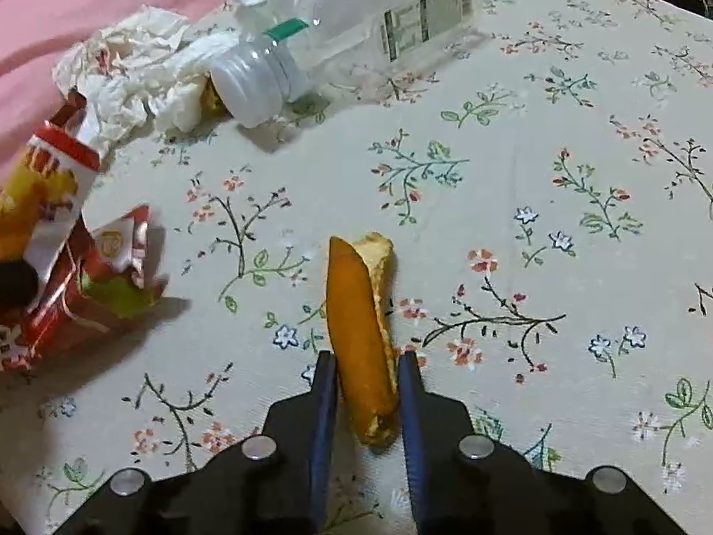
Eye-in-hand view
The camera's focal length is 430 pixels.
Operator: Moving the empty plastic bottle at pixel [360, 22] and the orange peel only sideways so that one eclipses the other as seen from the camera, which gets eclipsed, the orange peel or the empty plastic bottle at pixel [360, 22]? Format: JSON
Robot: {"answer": "the empty plastic bottle"}
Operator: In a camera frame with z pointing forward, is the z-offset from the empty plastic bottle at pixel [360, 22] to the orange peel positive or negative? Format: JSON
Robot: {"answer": "negative"}
